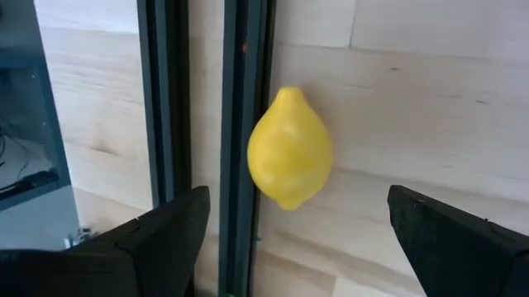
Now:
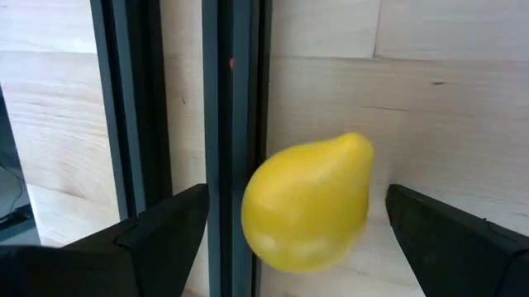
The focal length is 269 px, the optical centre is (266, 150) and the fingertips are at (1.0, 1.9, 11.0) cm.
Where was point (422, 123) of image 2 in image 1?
[383, 98]
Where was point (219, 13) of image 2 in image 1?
[236, 8]
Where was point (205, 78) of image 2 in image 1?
[224, 60]
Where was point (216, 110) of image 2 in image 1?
[230, 83]
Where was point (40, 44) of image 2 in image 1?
[85, 24]
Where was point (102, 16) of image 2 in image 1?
[145, 6]
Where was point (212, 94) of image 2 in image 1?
[228, 70]
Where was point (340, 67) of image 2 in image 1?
[325, 53]
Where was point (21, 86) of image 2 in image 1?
[65, 58]
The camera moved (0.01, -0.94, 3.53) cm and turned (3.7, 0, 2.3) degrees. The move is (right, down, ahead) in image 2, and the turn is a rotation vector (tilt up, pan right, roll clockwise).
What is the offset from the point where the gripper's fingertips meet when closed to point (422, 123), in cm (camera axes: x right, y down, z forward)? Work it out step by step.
Match in image 1: (383, 98)
Lens distortion: small
Corrected for the turn = (383, 98) rotated by (-3.7, 0, -2.3) degrees = (380, 111)
Disparity in x = 380 - 422 = -42 px
Pixels from centre = 380 - 266 = 114 px
Depth = (focal length * move right - pixels from centre * move ahead) / disparity = (269 * 0.01 - 114 * 3.53) / (-42) = (2.69 - 402.42) / (-42) = -399.73 / (-42) = 9.5 cm
Right of the camera = (x - centre x) * depth / focal length = (422 - 266) * 9.5 / 269 = 5.5 cm
Down from the camera = (y - centre y) * depth / focal length = (123 - 150) * 9.5 / 269 = -1.0 cm
Offset = (right, down, depth) - fingertips = (5.5, -1.0, 9.5) - (1.0, 1.9, 11.0) = (4.5, -2.9, -1.5) cm
Would closing now pinch that exact spot? no
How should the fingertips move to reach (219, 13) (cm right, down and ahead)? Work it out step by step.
Match in image 1: (236, 8)
Lens distortion: small
Corrected for the turn = (236, 8) rotated by (-3.7, 0, -2.3) degrees = (232, 31)
Disparity in y = 31 - 13 = 18 px
Pixels from centre = 31 - 150 = -119 px
Depth = (focal length * move down - pixels from centre * move ahead) / disparity = (269 * (-0.94) - (-119) * 3.53) / 18 = (-252.86 - (-420.07)) / 18 = 167.21 / 18 = 9.3 cm
Right of the camera = (x - centre x) * depth / focal length = (219 - 266) * 9.3 / 269 = -1.6 cm
Down from the camera = (y - centre y) * depth / focal length = (13 - 150) * 9.3 / 269 = -4.7 cm
Offset = (right, down, depth) - fingertips = (-1.6, -4.7, 9.3) - (1.0, 1.9, 11.0) = (-2.6, -6.6, -1.7) cm
Would closing now pinch that exact spot? no
